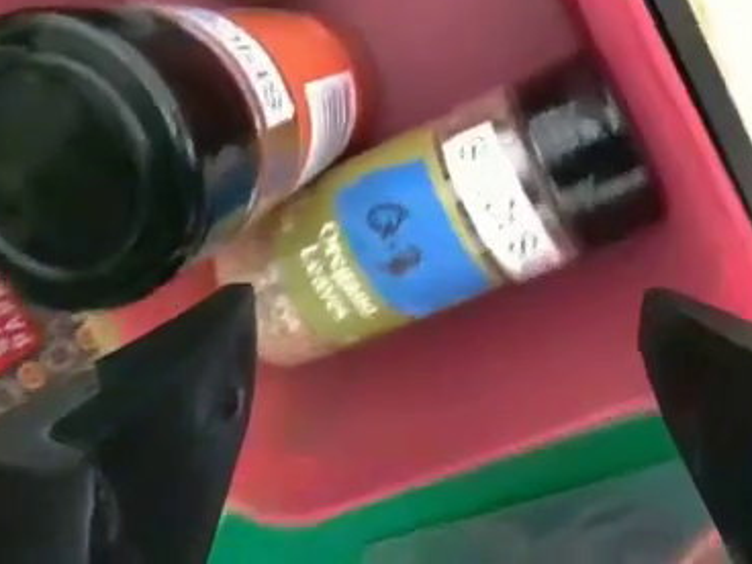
**Question:** Pushing the upright black-capped bottle near (78, 158) from its right side in the image, would it travel toward the edge or the middle of the photo?
**Answer:** the edge

**Question:** Hooking the upright black-capped bottle near (78, 158) and towing it leftward across the picture would take it which way, toward the centre or away from the centre?
**Answer:** away from the centre

